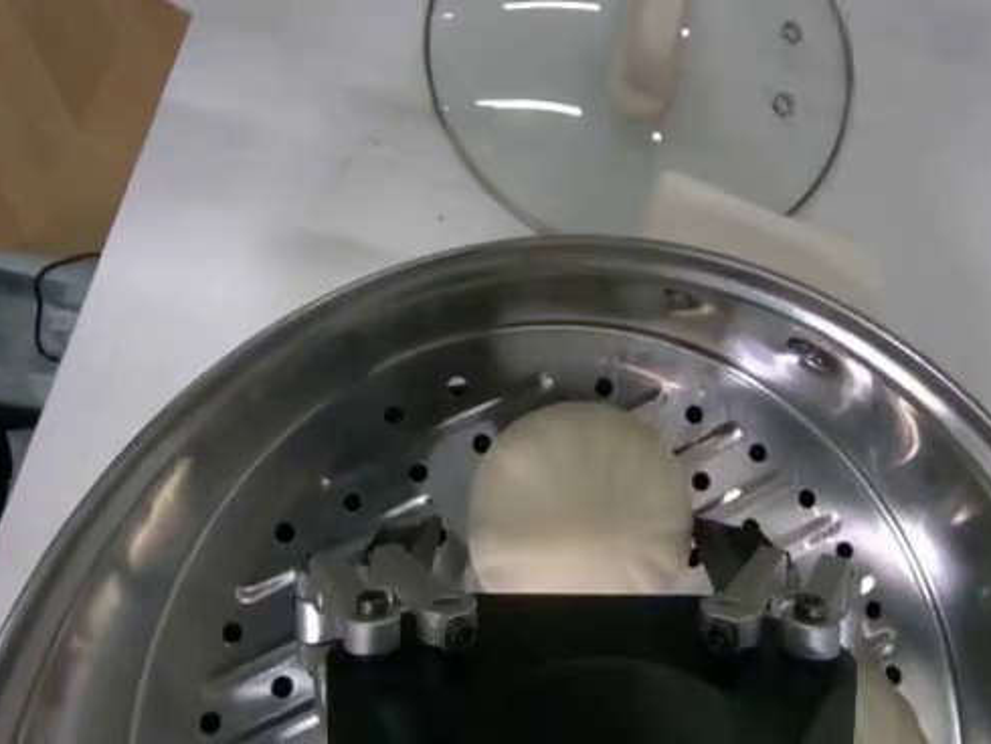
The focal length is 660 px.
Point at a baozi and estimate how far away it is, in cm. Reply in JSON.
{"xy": [571, 496], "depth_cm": 23.2}
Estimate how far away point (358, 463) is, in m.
0.236
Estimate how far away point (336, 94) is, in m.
0.420
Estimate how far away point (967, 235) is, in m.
0.440
